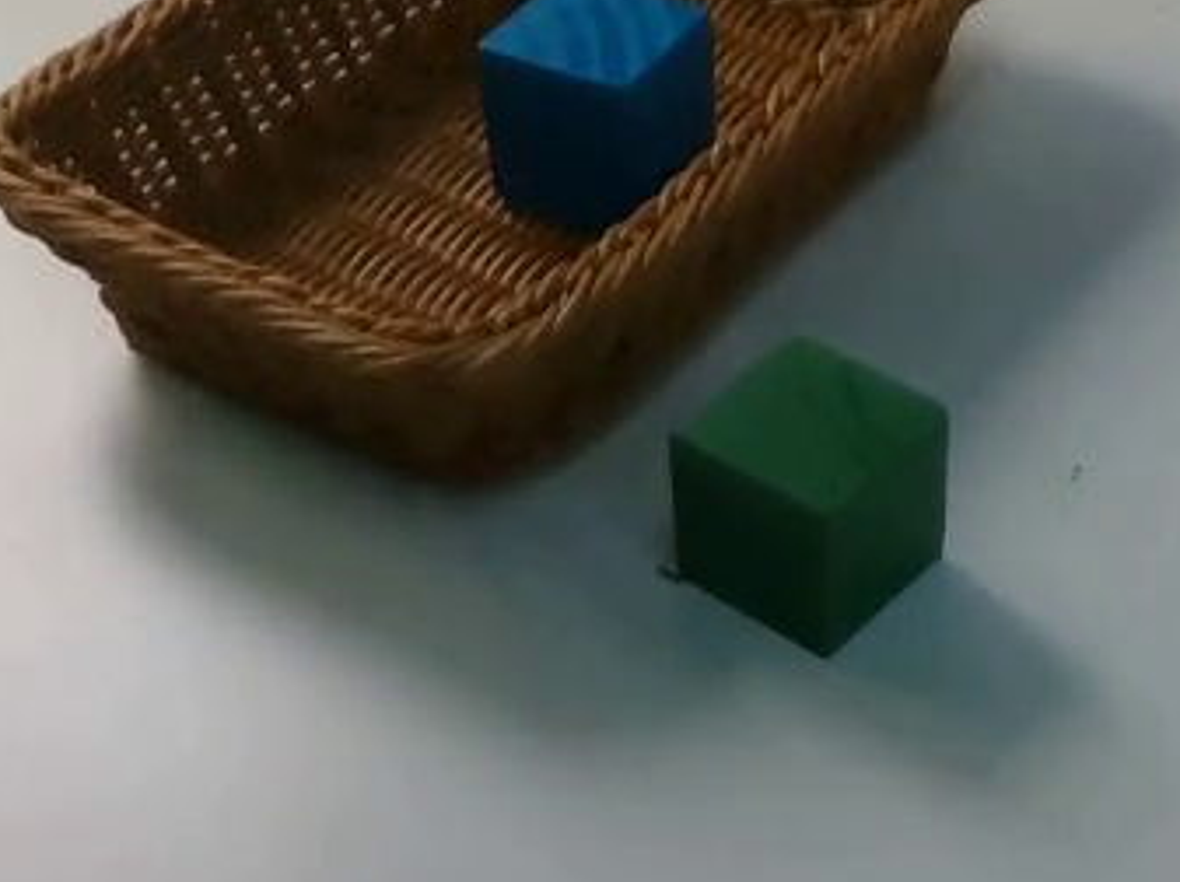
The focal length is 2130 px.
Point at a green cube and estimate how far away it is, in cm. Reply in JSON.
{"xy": [810, 470], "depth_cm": 50.1}
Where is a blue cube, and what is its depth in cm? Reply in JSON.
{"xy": [600, 68], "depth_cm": 59.2}
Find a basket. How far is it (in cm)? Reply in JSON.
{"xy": [257, 155], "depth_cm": 65.2}
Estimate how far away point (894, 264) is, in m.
0.64
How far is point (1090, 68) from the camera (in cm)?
69.7
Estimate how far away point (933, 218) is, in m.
0.65
